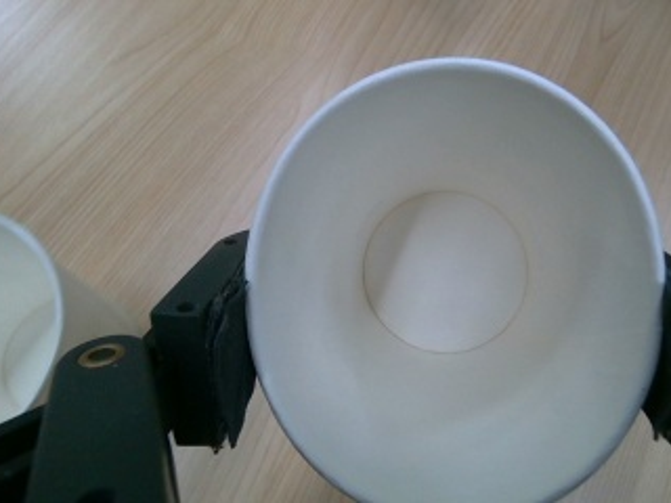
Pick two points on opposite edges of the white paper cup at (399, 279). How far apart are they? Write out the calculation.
True span: about 7.2 cm
Opposite edges: (250, 279), (661, 279)
Span in pixels = 661 - 250 = 411 px
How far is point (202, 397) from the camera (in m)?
0.072
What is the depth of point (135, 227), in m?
0.213
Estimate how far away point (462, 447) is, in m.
0.088
